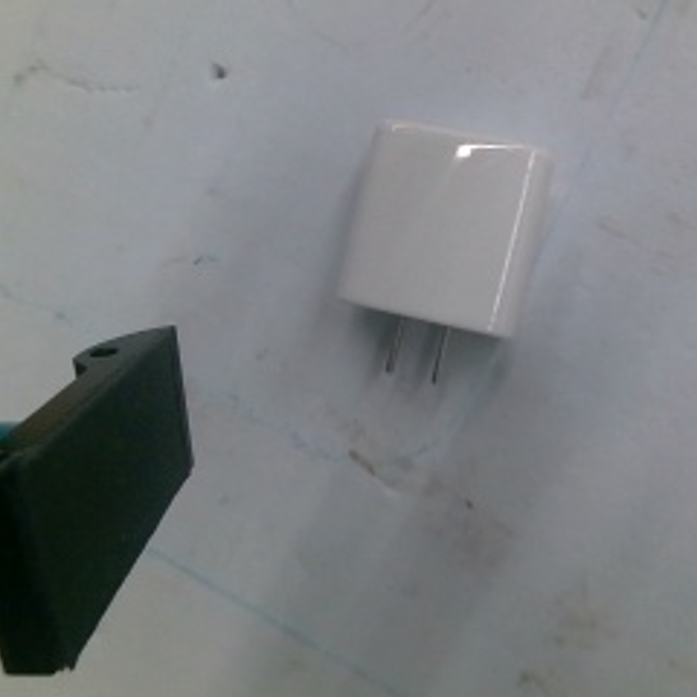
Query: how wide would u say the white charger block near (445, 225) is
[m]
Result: 0.048 m, roughly.
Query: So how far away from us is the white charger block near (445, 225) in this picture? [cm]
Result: Estimated at 16.3 cm.
